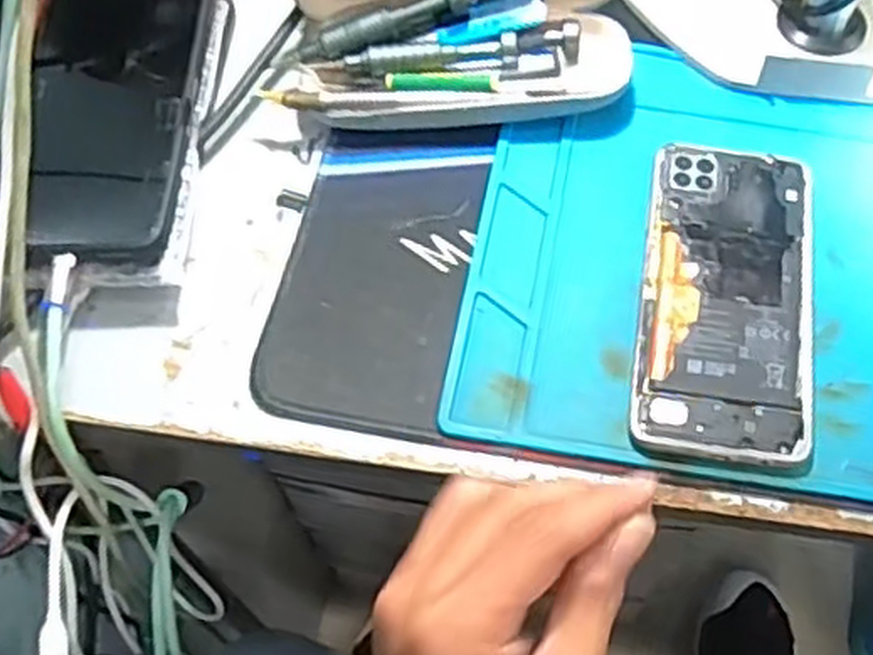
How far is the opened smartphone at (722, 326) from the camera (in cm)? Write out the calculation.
Edge pixels: (744, 153), (717, 462)
Actual span parallel to the image plane ≈ 13.8 cm
Span in pixels = √((744 - 717)² + (462 - 153)²) = 310 px
Focal length ≈ 950 px
Depth = focal length × actual span / span in pixels = 950 × 13.8 / 310 = 42.3 cm
